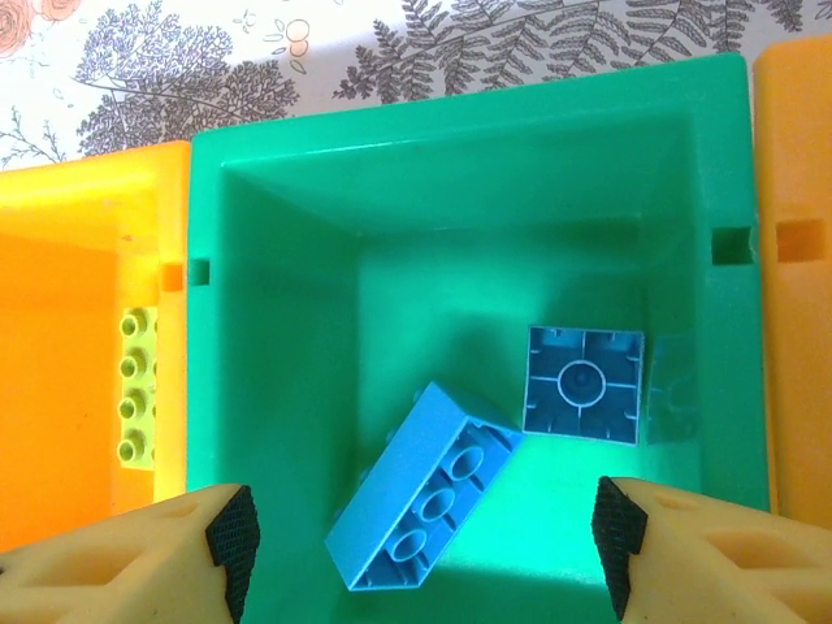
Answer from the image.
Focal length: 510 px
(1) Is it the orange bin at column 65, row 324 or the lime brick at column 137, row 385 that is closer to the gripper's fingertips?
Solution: The lime brick
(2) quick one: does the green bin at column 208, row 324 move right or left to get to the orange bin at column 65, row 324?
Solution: Left
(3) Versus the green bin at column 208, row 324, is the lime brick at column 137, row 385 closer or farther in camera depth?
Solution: Farther
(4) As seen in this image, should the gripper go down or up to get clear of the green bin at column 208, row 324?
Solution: Down
